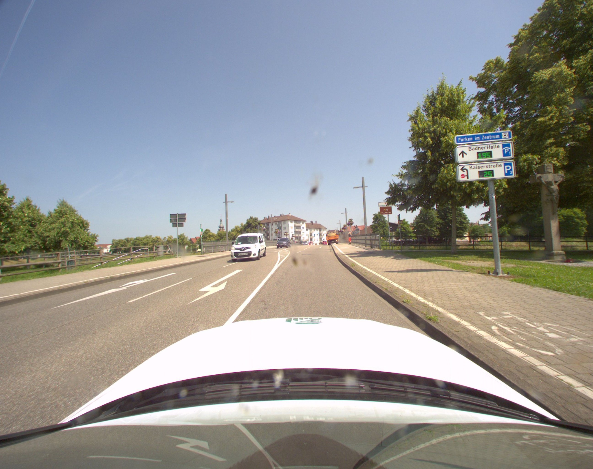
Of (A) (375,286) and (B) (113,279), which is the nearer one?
(A) (375,286)

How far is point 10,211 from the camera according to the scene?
9.74 m

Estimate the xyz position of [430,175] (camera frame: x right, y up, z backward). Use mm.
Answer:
(6755, 2958, -11536)

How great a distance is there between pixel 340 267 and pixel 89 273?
11518mm

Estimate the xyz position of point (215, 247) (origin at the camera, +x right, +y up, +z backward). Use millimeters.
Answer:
(-9314, -1551, -24239)

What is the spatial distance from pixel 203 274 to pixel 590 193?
17.1 meters

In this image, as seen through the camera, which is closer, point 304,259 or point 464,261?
point 464,261

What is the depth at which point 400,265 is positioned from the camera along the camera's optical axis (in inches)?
343

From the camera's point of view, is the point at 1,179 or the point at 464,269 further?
the point at 1,179

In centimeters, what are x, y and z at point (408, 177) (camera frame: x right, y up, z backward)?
(700, 355, -1439)

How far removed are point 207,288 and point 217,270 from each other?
3718mm

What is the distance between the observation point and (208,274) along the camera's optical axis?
29.6 feet

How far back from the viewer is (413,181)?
12123mm

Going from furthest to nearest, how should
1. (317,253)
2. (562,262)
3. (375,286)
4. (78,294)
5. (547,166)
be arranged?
(317,253) > (547,166) > (562,262) > (78,294) > (375,286)

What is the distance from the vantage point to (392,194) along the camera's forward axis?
13078 millimetres

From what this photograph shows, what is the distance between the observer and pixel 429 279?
19.9ft

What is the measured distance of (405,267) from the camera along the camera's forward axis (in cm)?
808

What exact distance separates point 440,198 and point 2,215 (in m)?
20.4

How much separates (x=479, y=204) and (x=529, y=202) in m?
4.83

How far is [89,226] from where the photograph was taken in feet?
99.5

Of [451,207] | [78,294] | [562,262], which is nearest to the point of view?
[78,294]

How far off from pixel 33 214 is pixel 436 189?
19.8 metres

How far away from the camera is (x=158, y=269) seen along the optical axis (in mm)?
11696
